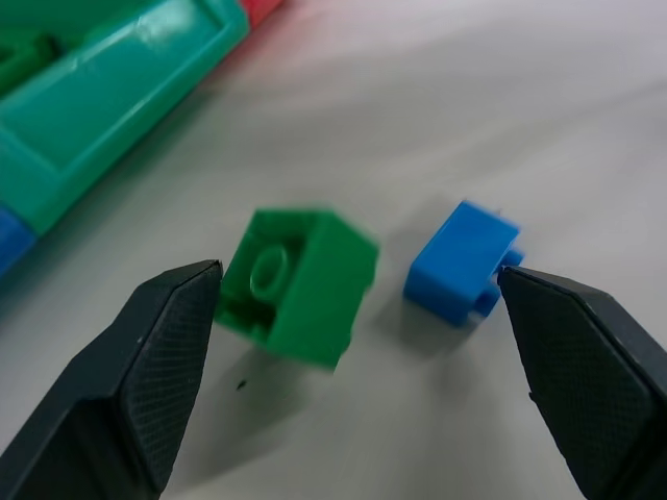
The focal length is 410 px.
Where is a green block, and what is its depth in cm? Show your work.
Position in the image: (299, 275)
Endpoints: (271, 351), (323, 211)
Size in pixels = √((323 − 271)² + (351 − 211)²) = 149 px
Actual size ≈ 3.4 cm
Depth = focal length × actual size ÷ size in pixels = 410 × 3.4 ÷ 149 = 9.4 cm
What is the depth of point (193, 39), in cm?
16.1
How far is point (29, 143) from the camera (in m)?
0.117
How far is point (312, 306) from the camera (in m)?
0.095
